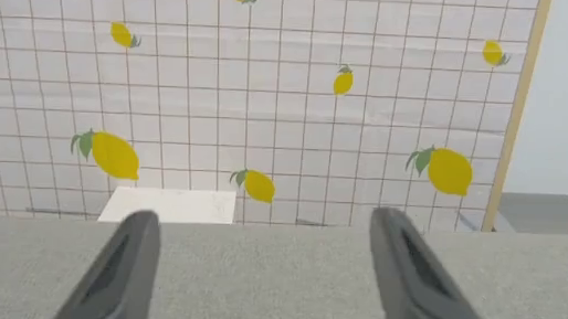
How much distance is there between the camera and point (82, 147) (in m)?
0.913

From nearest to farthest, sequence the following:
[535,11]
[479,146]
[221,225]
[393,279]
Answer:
[393,279]
[221,225]
[535,11]
[479,146]

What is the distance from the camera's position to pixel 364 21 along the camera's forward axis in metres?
0.852

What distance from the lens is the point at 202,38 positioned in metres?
0.848

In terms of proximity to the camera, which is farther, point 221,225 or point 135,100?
point 135,100

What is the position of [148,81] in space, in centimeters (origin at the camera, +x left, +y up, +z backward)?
(22.1, 12.9, -87.2)

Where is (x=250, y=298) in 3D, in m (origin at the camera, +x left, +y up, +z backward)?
(0.022, -0.091, -0.346)

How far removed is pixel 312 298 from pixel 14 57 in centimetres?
71.9

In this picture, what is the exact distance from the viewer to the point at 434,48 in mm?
874

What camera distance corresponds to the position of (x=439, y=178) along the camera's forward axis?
3.167 feet

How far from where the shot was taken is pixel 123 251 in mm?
92

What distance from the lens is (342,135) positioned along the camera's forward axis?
36.44 inches

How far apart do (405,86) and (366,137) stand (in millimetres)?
104

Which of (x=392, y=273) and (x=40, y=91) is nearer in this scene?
(x=392, y=273)

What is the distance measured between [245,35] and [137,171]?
30.5 centimetres

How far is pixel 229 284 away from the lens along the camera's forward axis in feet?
1.189

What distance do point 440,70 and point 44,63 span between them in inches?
25.07

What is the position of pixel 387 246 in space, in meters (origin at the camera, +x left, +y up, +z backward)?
(-0.018, -0.016, -0.097)

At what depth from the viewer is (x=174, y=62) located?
862 mm

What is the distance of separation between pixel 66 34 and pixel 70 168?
23.6cm

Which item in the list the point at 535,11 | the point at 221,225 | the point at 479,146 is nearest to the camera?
the point at 221,225

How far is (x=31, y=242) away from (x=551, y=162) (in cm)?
106.5
